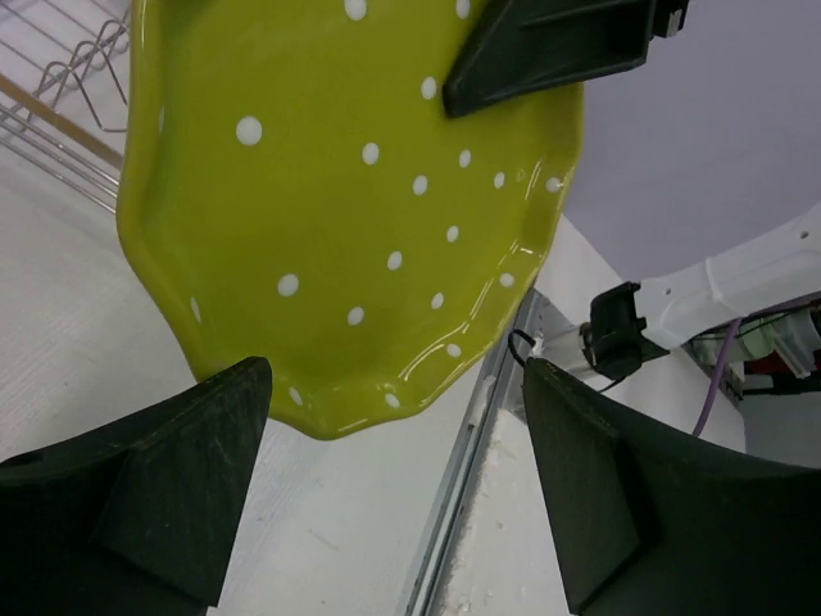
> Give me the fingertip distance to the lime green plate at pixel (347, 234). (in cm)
5.8 cm
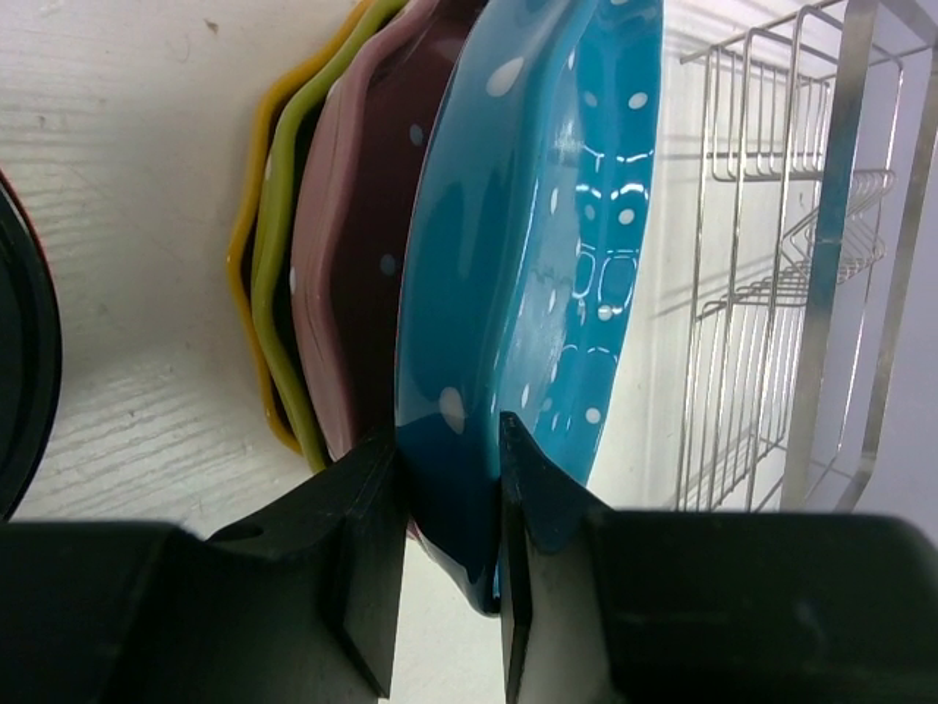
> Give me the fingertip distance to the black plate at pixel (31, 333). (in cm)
9.8 cm
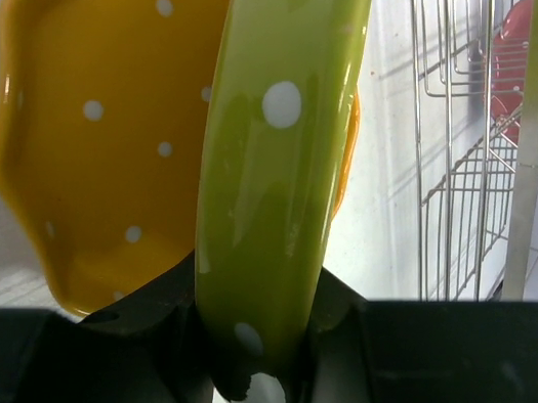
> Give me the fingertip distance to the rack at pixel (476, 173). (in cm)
43.6 cm
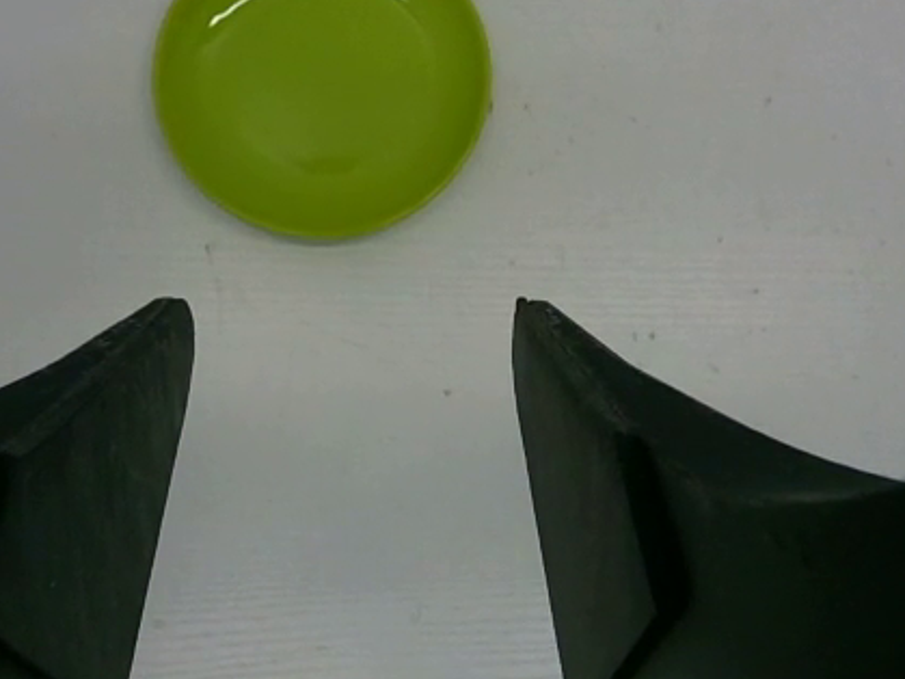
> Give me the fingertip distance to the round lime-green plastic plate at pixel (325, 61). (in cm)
25.0 cm
